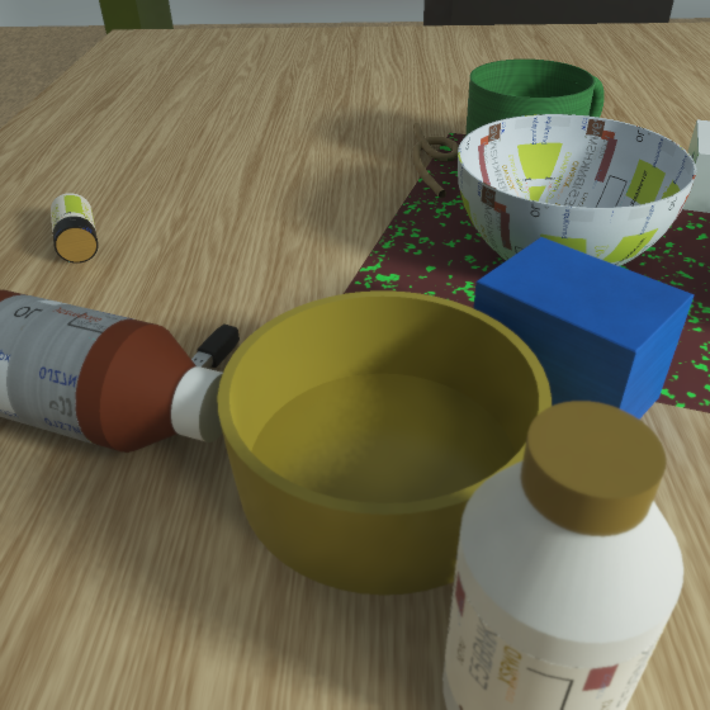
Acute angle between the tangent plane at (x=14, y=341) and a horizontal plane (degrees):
31
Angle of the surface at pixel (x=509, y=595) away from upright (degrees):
33
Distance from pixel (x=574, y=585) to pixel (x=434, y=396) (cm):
18.1
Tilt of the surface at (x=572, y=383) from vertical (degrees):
0
